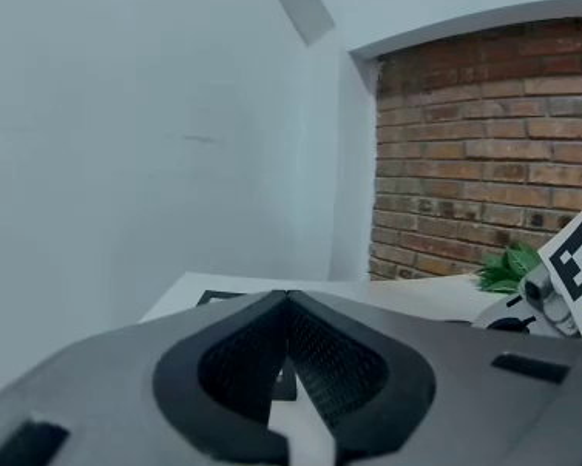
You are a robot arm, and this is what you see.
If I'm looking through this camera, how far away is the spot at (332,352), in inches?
3.3
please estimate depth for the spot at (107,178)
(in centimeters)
41.4
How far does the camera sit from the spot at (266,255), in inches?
29.4
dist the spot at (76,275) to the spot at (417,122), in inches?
40.0
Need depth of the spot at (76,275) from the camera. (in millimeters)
415
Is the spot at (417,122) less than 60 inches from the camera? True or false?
True.
